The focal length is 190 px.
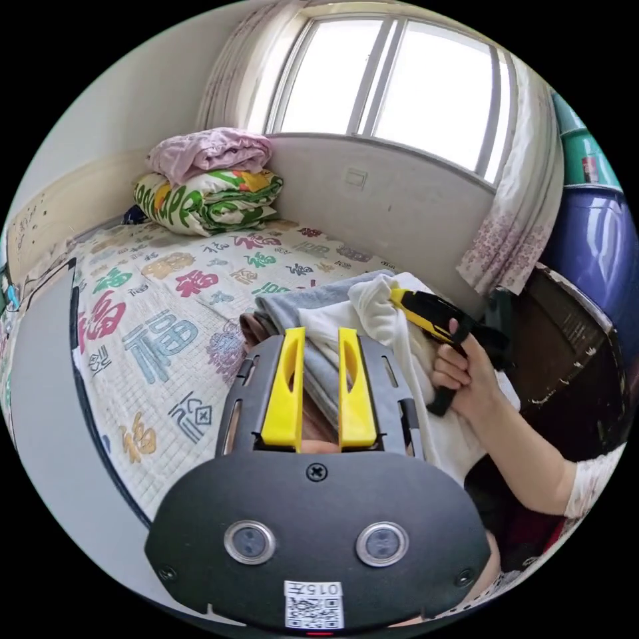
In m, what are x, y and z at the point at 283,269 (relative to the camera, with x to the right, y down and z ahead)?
(-0.154, -0.226, 0.727)

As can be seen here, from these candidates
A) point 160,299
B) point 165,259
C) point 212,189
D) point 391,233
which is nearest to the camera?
point 160,299

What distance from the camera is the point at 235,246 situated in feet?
2.724

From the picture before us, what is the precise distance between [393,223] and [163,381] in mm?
1231

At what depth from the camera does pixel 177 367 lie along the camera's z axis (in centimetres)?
32.0

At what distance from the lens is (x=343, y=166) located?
89.5cm

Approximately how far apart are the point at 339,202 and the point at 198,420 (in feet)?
4.195

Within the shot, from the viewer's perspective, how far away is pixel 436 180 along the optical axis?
714mm

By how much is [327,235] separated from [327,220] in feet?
0.333

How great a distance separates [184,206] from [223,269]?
1.730 feet

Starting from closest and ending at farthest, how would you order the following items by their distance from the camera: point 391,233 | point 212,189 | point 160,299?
point 160,299 → point 212,189 → point 391,233

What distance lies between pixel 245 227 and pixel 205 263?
57.1cm

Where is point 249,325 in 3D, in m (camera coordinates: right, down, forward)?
(-0.138, 0.000, 0.344)

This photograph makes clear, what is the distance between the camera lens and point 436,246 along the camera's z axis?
89.1 cm

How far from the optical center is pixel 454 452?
0.771 feet

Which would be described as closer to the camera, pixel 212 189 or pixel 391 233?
pixel 212 189

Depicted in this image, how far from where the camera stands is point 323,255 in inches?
37.29

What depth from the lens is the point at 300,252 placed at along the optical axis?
2.988 ft

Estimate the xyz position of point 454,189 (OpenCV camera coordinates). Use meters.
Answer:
(0.722, -0.736, 0.687)

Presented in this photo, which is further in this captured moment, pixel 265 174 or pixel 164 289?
pixel 265 174

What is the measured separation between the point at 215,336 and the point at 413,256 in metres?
1.084

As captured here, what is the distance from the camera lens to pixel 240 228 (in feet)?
3.454

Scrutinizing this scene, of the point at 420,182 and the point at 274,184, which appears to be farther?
the point at 274,184
